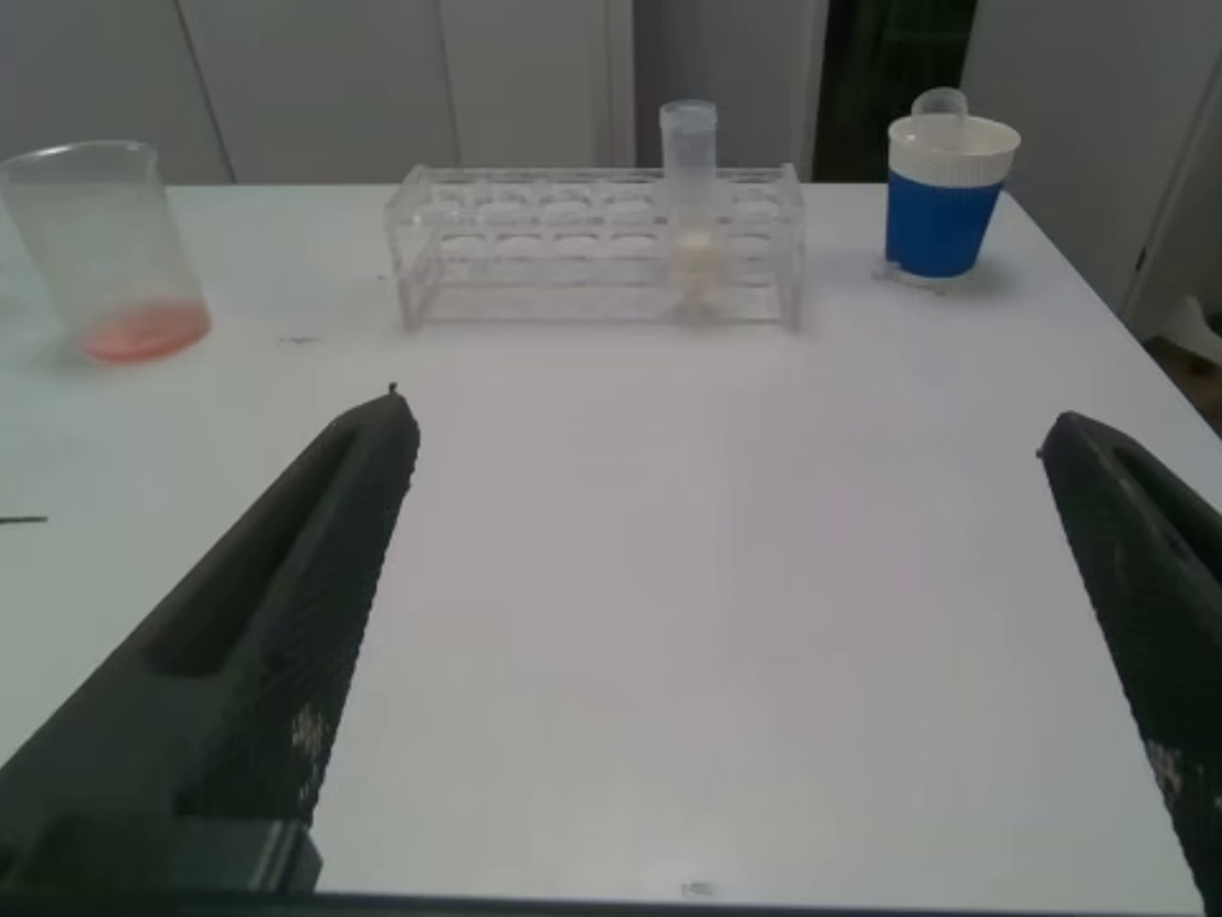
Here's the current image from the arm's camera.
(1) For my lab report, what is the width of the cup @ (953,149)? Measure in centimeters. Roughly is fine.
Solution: Maybe 7 centimeters.
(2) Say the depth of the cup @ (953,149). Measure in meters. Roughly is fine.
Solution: 0.50 meters from the camera.
